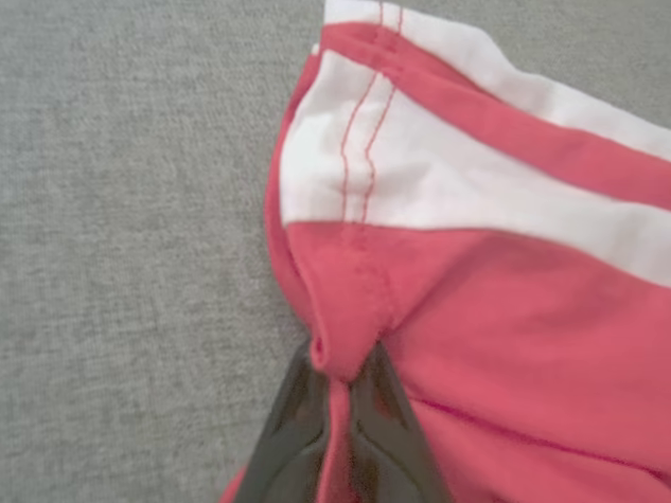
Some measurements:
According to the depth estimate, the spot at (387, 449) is 71 mm from the camera.
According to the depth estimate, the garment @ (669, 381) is 94 mm from the camera.
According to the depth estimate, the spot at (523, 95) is 133 mm from the camera.
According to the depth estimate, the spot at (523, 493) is 79 mm from the camera.
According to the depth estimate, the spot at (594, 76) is 172 mm from the camera.
